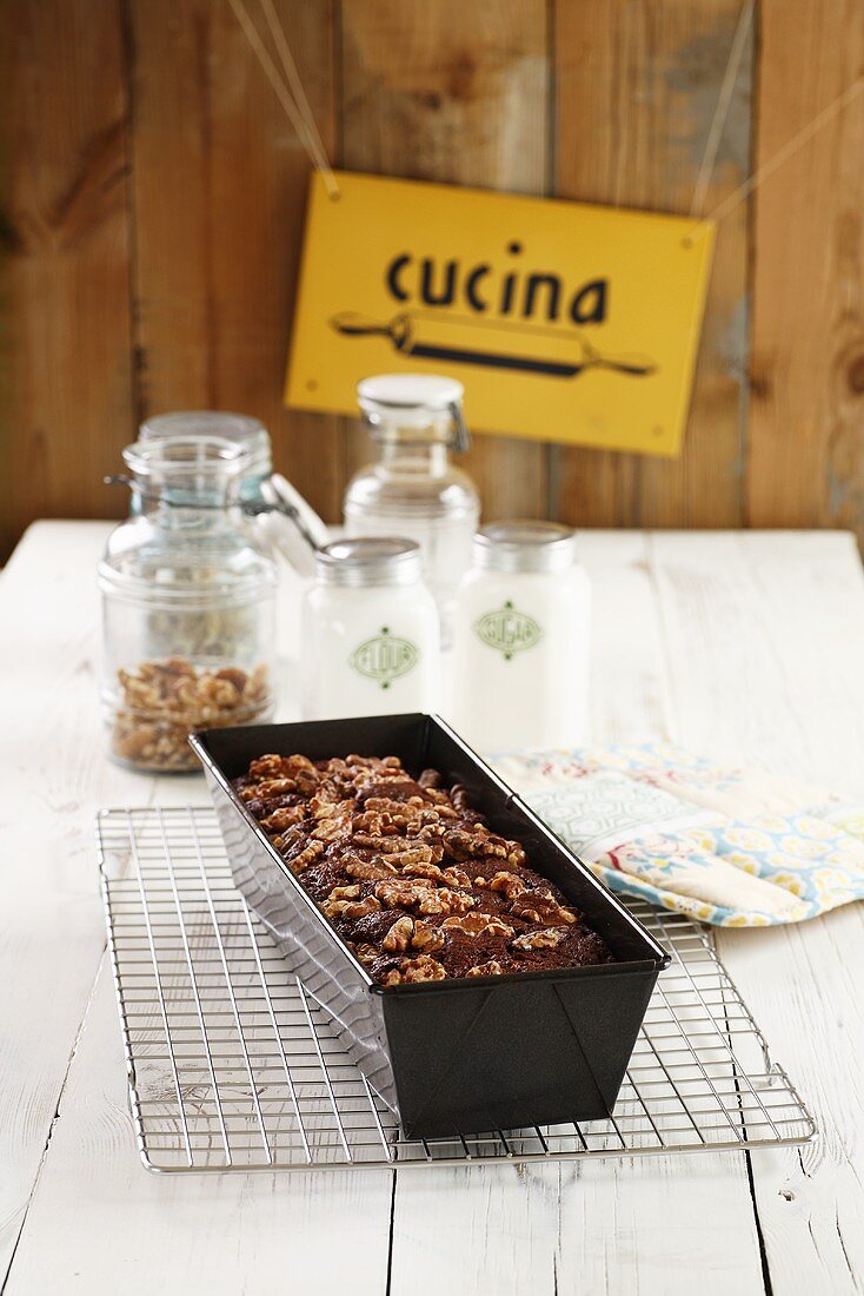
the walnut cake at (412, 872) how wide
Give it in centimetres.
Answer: 8.6 centimetres
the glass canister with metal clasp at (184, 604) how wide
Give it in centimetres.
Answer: 9.2 centimetres
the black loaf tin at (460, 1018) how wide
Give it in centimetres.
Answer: 11.7 centimetres
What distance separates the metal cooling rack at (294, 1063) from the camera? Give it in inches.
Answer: 41.0 inches
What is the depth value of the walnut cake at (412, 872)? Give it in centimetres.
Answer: 107.1 centimetres
